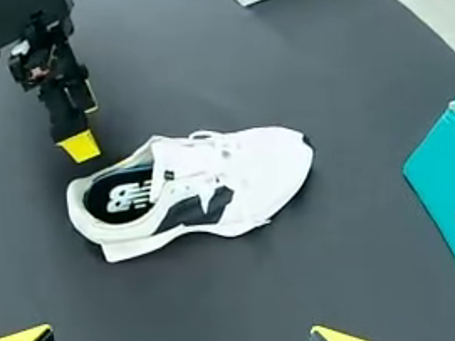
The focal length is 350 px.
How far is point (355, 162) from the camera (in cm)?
43.0
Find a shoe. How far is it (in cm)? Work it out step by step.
Pixel: (209, 182)
Edges: (68, 213), (311, 162)
Apparent span = √((311 − 68)² + (213 − 162)²) = 248 px
Physical span ≈ 28.5 cm
Depth = focal length × physical span ÷ apparent span = 350 × 28.5 ÷ 248 = 40.2 cm
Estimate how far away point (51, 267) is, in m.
0.446
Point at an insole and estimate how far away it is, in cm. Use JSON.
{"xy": [118, 199], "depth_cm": 39.0}
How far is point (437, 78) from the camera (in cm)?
45.3
